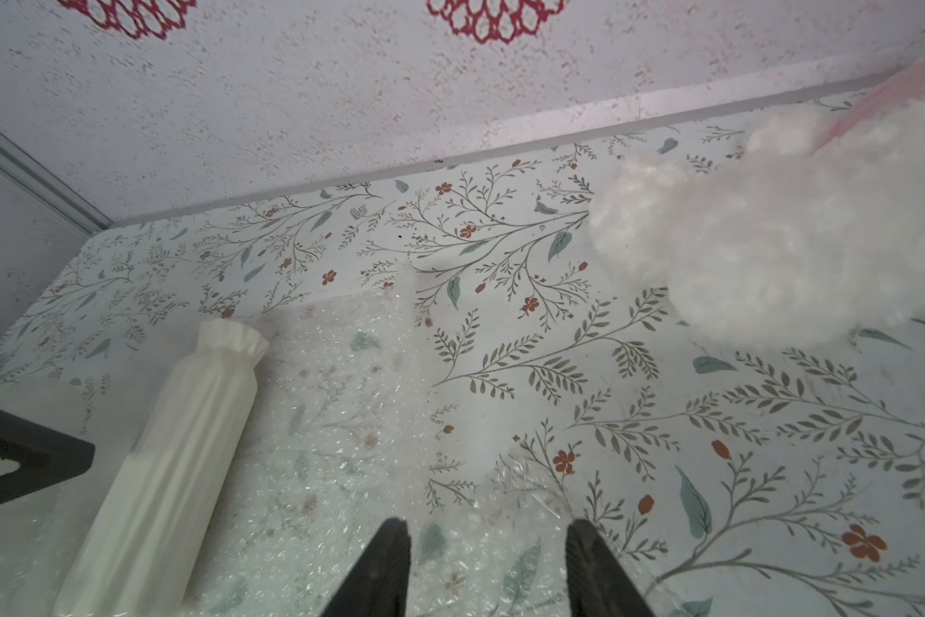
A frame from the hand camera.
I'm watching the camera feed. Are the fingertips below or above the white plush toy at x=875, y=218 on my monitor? The fingertips appear below the white plush toy at x=875, y=218 in the picture.
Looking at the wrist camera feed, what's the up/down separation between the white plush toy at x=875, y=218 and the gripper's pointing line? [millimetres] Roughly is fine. Estimate: 59 millimeters up.
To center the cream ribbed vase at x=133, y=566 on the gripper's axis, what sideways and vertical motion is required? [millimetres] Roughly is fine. About 223 millimeters to the left and 150 millimeters down.
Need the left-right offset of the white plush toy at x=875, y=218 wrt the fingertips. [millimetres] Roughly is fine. 129 millimeters to the right, roughly.
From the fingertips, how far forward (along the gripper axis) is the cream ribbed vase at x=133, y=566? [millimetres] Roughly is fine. Still 90 millimeters.
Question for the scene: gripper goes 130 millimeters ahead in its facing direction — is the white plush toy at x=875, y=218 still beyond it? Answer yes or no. no
